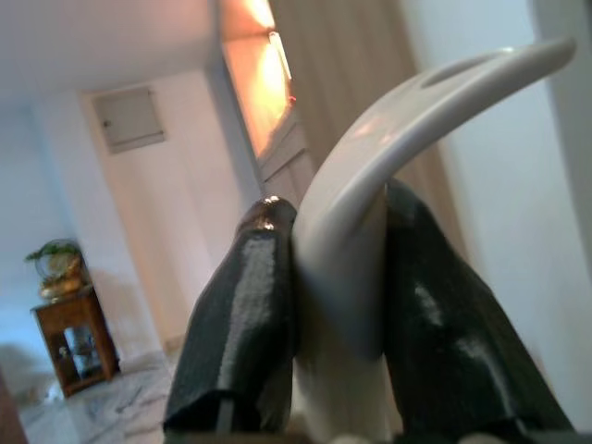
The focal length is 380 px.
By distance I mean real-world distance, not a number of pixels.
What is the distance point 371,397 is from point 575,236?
987 mm

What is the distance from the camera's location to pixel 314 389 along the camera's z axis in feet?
0.249

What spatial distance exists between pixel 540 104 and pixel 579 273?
39.7 centimetres

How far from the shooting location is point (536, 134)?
0.867 meters

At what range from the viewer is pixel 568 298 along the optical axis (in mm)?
903

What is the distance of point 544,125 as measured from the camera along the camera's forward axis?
844mm

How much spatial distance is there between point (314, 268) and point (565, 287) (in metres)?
1.072

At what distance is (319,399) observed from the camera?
0.077 meters

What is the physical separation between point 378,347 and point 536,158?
0.991 m

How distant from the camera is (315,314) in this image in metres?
0.069

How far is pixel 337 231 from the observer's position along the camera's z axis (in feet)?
0.210

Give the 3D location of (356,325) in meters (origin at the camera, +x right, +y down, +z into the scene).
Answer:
(0.011, 0.021, 0.070)

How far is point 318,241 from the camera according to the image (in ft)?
0.216

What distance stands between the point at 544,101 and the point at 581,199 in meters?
0.232

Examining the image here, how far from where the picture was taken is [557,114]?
0.814 m

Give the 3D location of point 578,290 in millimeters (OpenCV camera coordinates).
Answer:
(663, 179, 874)

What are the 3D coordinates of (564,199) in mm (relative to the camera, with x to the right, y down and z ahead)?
(611, -35, 848)
